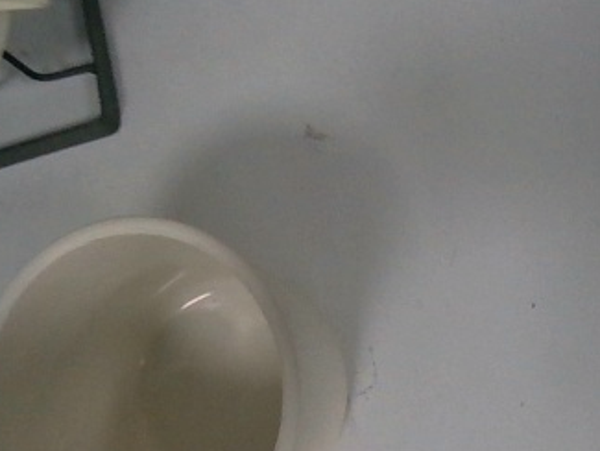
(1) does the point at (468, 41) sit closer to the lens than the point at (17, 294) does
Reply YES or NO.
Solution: NO
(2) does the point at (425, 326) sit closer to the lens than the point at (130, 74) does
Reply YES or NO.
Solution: YES
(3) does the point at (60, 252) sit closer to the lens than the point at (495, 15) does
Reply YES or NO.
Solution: YES
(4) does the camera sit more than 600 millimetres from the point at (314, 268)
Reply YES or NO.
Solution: NO
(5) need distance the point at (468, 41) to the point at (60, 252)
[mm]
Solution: 165 millimetres
